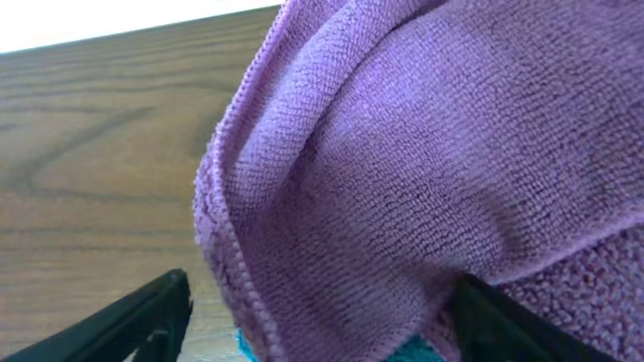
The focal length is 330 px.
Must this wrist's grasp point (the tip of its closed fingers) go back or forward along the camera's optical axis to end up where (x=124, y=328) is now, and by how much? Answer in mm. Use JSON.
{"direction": "back", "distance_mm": 31}

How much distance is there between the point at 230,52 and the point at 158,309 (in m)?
0.18

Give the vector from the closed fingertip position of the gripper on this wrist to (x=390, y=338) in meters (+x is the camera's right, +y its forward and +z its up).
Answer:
(0.021, -0.002, -0.010)

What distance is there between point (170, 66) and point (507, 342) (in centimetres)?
23.5

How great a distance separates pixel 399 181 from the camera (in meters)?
0.10

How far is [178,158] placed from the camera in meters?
0.20

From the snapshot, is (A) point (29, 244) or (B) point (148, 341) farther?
(A) point (29, 244)

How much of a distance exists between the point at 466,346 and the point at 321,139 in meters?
0.07

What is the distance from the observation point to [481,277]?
9.4cm

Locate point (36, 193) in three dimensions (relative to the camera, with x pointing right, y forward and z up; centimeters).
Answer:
(-18.9, 21.6, -0.9)

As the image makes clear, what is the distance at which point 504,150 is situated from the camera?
98 millimetres

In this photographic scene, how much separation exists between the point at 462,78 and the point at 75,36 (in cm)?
28.0

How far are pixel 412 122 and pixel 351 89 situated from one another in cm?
2.4

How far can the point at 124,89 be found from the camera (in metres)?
0.22

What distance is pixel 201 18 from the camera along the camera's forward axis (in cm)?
22.7

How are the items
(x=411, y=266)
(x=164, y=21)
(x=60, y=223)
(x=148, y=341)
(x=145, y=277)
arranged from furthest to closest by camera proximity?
(x=164, y=21), (x=60, y=223), (x=145, y=277), (x=411, y=266), (x=148, y=341)

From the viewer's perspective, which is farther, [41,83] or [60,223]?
[41,83]

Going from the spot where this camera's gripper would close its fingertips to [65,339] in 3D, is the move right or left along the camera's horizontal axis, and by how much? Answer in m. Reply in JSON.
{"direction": "left", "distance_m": 0.045}

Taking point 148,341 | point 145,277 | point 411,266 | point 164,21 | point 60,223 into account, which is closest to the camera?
point 148,341

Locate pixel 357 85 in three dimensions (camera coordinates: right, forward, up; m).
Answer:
(0.014, 0.116, 0.033)

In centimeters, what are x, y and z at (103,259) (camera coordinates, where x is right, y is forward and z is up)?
(-12.9, 19.4, -4.8)

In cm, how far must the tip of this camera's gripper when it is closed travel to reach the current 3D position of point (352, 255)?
1.7

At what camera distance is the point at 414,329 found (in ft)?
0.30

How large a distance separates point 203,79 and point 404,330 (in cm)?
18.9

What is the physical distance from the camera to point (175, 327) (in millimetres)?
86

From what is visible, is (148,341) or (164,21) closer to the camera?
(148,341)

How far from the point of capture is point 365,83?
0.382 feet
